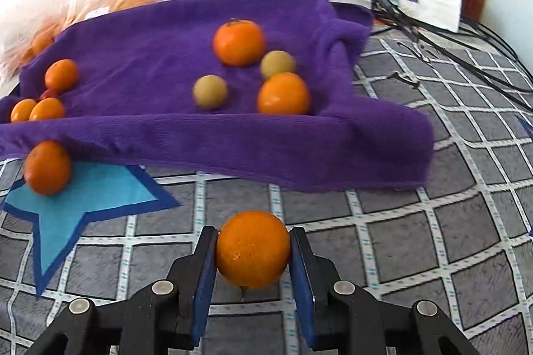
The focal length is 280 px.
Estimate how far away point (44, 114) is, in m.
0.182
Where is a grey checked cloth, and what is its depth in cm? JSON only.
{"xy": [452, 243], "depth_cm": 11.8}
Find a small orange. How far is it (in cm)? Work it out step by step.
Pixel: (253, 240)
Edges: (216, 249), (290, 249)
Apparent size = 290 - 216 = 74 px
Physical size: about 2.9 cm
Depth = focal length * physical size / apparent size = 280 * 2.9 / 74 = 11.0 cm
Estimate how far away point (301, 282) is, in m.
0.084
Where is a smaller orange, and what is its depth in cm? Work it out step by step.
Pixel: (284, 94)
Edges: (258, 93), (309, 93)
Apparent size = 309 - 258 = 51 px
Physical size: about 3.1 cm
Depth = focal length * physical size / apparent size = 280 * 3.1 / 51 = 17.0 cm
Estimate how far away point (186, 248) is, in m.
0.137
